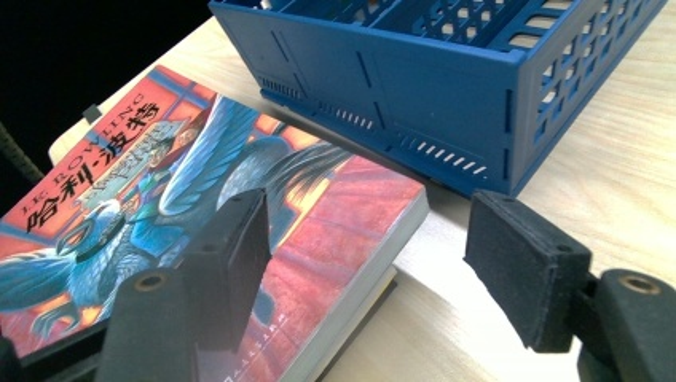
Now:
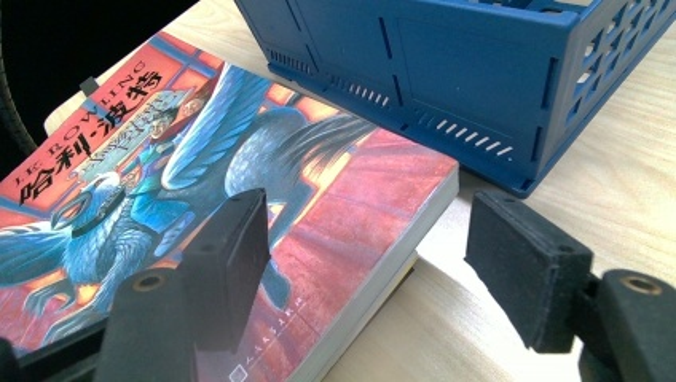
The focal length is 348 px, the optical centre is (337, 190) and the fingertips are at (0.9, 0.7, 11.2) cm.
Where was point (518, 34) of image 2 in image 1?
[477, 69]
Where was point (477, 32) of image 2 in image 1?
[443, 66]
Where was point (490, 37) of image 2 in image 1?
[454, 71]
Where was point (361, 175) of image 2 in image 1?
[338, 200]
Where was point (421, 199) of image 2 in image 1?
[390, 221]
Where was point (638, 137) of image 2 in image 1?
[604, 153]
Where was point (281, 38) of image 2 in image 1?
[271, 68]
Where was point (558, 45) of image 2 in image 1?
[511, 79]
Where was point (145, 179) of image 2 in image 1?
[144, 206]
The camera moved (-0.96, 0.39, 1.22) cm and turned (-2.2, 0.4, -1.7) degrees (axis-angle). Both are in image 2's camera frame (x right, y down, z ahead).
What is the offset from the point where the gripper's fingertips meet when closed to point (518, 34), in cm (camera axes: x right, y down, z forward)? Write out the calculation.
In image 1: (477, 69)
Lens distortion: small
Corrected for the turn = (477, 69) rotated by (2.2, -0.4, 1.7) degrees = (480, 58)
Shift in x = 480 - 518 = -38 px
Pixels from centre = 480 - 337 = 143 px
Depth = (focal length * move right - pixels from centre * move ahead) / shift = (348 * (-0.96) - 143 * 1.22) / (-38) = (-334.08 - 174.46) / (-38) = -508.54 / (-38) = 13.4 cm
Right of the camera ≈ 7.1 cm
Down from the camera ≈ -6.1 cm
Offset = (right, down, depth) - fingertips = (7.1, -6.1, 13.4) - (0.9, 0.7, 11.2) = (6.2, -6.8, 2.2) cm
Between the fingers? no
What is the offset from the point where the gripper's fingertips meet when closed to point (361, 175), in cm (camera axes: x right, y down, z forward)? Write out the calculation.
In image 1: (338, 200)
Lens distortion: small
Corrected for the turn = (338, 200) rotated by (2.2, -0.4, 1.7) degrees = (335, 187)
Shift in x = 335 - 361 = -26 px
Pixels from centre = 335 - 337 = -2 px
Depth = (focal length * move right - pixels from centre * move ahead) / shift = (348 * (-0.96) - (-2) * 1.22) / (-26) = (-334.08 - (-2.44)) / (-26) = -331.64 / (-26) = 12.8 cm
Right of the camera = (x - centre x) * depth / focal length = (361 - 337) * 12.8 / 348 = 0.9 cm
Down from the camera = (y - centre y) * depth / focal length = (175 - 190) * 12.8 / 348 = -0.6 cm
Offset = (right, down, depth) - fingertips = (0.9, -0.6, 12.8) - (0.9, 0.7, 11.2) = (0.0, -1.3, 1.6) cm
Between the fingers? no
